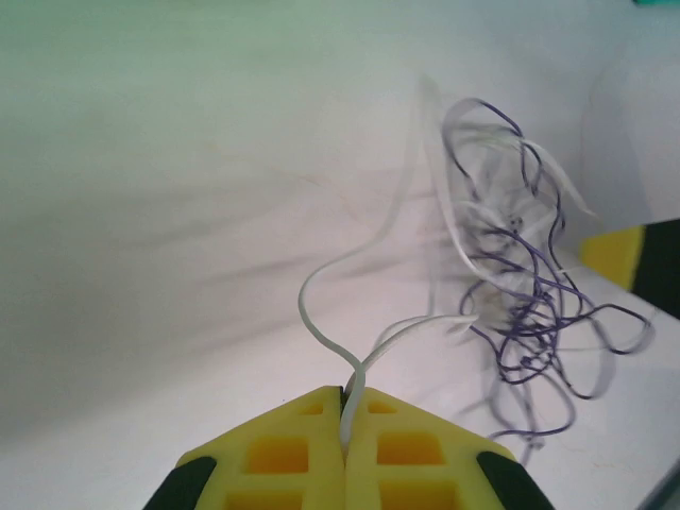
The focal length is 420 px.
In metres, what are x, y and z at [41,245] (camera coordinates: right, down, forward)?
(-0.096, -0.003, 0.133)

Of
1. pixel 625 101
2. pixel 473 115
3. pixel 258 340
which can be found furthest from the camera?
pixel 625 101

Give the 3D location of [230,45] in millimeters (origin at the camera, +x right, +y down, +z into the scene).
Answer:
(-46, -88, 174)

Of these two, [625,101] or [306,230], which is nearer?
[306,230]

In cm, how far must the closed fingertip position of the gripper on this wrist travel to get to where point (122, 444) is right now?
9.0

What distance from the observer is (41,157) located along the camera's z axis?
0.136 metres

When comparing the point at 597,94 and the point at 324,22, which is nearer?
the point at 324,22

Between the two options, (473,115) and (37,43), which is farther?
(473,115)

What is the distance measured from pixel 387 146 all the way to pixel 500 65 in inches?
4.63

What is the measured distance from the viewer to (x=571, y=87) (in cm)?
30.5

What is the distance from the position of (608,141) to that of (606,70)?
63 millimetres

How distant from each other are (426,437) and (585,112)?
325 millimetres

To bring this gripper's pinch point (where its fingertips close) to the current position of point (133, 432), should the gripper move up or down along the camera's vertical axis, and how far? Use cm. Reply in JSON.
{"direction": "down", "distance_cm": 2.5}

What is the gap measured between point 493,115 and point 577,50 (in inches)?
5.06

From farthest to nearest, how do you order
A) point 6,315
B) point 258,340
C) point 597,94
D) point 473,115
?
point 597,94 > point 473,115 > point 258,340 > point 6,315

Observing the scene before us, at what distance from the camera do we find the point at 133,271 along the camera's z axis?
0.476 feet

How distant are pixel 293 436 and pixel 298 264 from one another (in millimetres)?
109

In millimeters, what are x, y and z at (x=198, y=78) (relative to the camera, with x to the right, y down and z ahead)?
(-57, -70, 165)

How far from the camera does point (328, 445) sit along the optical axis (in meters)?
0.067

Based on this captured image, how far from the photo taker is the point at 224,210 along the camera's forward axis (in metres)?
0.164

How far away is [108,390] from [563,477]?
250mm

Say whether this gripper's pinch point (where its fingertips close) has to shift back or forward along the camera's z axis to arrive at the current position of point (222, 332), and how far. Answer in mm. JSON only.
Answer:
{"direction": "forward", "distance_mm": 64}

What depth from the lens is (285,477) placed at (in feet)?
0.193

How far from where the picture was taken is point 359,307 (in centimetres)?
18.9

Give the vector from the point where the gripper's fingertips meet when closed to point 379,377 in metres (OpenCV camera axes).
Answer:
(0.016, 0.021, 0.096)

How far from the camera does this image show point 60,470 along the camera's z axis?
5.02 inches

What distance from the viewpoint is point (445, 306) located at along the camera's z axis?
0.215m
